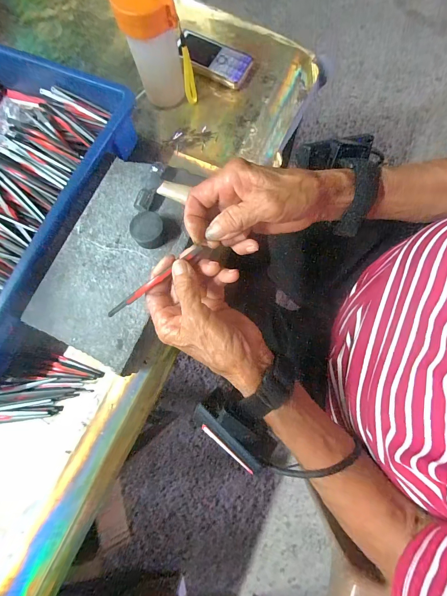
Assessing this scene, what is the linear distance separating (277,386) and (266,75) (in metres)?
0.474

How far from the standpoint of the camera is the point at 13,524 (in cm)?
31.8

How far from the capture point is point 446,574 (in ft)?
0.565

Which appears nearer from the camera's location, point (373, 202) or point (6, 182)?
point (373, 202)

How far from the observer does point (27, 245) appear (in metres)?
0.342

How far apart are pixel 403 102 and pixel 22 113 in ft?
4.077

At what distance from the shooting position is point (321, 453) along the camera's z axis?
22.3 centimetres

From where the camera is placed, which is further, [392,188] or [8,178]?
[8,178]

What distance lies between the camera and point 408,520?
0.215m

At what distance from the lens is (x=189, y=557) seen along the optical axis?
0.756 metres

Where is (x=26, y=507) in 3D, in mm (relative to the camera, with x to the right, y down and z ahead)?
(-222, 236, 323)

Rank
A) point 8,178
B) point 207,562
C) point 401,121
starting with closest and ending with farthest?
point 8,178
point 207,562
point 401,121

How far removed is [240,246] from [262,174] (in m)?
0.061

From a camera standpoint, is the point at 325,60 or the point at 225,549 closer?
the point at 225,549

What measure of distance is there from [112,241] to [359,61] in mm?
1352

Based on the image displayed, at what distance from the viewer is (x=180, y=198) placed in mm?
336

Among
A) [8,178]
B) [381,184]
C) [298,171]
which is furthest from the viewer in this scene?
[8,178]

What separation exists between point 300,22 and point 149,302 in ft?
4.999

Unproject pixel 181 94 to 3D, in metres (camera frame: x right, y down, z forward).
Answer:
(-0.063, -0.306, 0.431)

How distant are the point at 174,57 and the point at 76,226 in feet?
0.897

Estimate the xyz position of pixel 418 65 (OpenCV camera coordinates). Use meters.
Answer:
(0.745, -0.887, 1.096)

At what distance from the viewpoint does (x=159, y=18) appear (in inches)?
12.80

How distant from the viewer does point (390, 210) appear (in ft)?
0.898
